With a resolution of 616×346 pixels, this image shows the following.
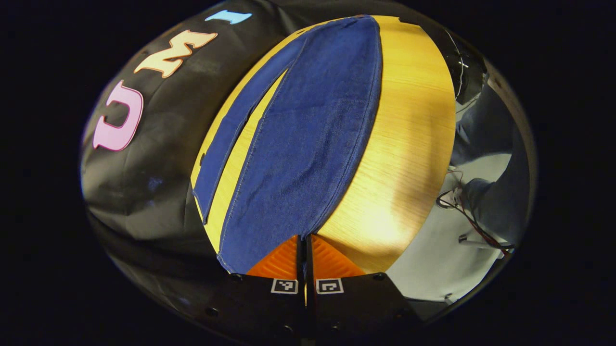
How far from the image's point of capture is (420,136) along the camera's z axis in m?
0.100

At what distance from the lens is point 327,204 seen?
138 mm

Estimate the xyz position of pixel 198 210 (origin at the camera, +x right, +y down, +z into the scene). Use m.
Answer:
(-0.569, 0.203, 0.636)

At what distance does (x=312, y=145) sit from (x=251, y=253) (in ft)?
0.604

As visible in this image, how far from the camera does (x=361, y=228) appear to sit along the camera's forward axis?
0.117 metres

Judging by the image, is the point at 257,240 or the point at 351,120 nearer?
the point at 351,120

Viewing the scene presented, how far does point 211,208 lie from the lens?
32.6cm

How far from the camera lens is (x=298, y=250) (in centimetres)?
10.9

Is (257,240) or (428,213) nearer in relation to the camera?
(428,213)

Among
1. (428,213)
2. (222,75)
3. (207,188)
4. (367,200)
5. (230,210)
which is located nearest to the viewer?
(428,213)

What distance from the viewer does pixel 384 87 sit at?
0.411 feet

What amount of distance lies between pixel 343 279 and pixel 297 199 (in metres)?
0.109

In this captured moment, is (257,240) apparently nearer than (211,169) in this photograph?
Yes

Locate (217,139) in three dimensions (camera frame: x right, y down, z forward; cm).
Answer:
(-27.5, -12.7, 40.0)

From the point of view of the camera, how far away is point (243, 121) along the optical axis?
31.2 cm

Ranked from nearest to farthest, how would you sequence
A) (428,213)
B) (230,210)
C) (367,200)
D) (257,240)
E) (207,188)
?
(428,213), (367,200), (257,240), (230,210), (207,188)

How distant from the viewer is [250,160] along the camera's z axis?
241 mm

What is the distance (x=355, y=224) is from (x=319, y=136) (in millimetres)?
107

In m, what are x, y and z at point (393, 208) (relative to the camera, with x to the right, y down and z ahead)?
(0.068, 0.029, 0.105)

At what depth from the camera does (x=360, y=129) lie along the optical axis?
13.3 centimetres

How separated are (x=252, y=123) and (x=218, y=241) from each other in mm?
298

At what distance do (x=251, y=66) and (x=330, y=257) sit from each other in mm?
875

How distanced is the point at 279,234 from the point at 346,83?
222 mm
